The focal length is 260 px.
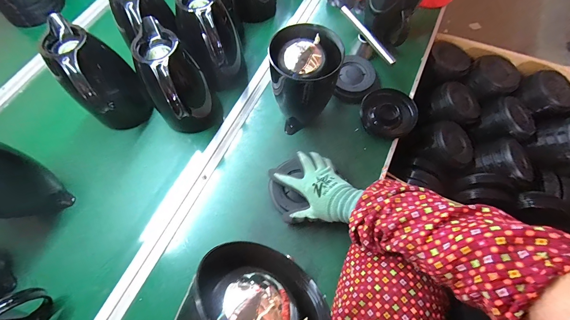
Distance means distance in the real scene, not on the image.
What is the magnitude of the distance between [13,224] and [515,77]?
1.20 m

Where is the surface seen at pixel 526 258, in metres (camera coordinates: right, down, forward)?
(0.222, 0.091, 0.242)

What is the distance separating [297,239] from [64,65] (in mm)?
500

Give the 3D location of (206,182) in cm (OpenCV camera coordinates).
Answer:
(-16.6, 4.7, 55.7)

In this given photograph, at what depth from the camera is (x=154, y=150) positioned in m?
0.58

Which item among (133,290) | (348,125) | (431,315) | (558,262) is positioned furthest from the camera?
(348,125)

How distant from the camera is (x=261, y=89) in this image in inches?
25.02

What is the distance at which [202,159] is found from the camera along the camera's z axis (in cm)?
57.9

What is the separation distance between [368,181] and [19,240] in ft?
2.30

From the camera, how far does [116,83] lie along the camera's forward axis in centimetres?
54.6

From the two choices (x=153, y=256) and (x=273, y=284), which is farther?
(x=153, y=256)

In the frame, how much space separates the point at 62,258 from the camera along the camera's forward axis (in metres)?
0.50

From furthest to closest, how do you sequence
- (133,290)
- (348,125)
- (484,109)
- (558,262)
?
(484,109) > (348,125) > (133,290) > (558,262)

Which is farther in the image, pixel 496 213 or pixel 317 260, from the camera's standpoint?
pixel 317 260

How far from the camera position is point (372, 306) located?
1.214 feet

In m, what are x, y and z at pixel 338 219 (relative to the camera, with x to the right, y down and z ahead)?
(0.090, 0.102, 0.447)

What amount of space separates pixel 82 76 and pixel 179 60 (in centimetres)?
15.8

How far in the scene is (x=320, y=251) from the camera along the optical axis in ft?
1.64

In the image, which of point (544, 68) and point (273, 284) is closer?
point (273, 284)

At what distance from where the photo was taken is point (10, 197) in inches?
18.33

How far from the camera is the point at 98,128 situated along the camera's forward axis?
59.8 centimetres

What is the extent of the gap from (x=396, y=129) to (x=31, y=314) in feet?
2.61

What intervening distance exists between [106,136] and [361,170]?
22.47 inches
